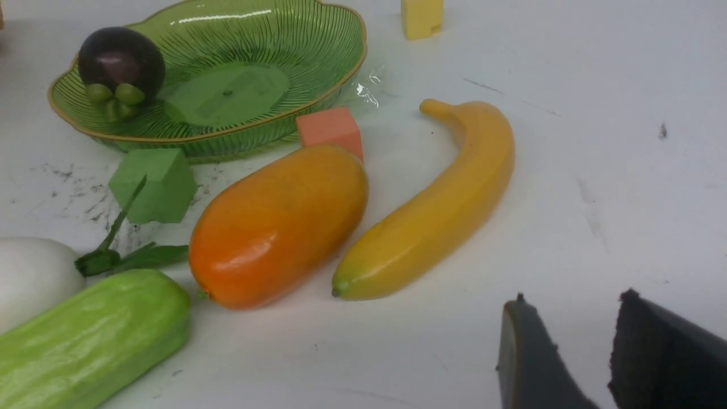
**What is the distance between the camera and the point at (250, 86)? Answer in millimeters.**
445mm or so.

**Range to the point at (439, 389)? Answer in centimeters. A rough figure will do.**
Its depth is about 23cm.

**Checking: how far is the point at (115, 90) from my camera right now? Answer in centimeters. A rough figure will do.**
The point at (115, 90) sits about 39cm away.

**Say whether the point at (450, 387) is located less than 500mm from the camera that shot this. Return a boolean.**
true

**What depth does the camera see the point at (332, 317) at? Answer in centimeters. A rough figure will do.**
The camera is 26cm from the point at (332, 317).

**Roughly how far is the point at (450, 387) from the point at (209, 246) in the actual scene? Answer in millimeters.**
Roughly 127mm in a straight line.

